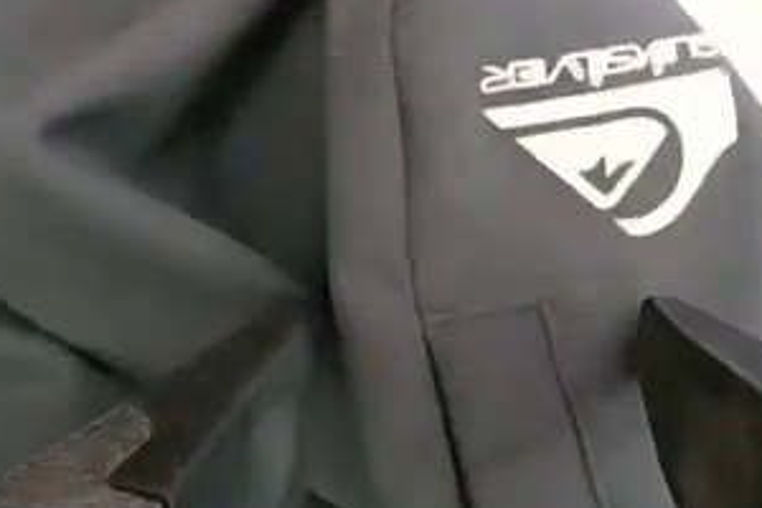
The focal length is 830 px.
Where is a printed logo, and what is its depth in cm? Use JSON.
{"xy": [633, 133], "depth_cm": 11.0}
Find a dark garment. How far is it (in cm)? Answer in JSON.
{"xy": [80, 69], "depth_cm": 11.6}
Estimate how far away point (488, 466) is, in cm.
10.4
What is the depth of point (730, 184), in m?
0.112
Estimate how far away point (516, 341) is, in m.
0.108
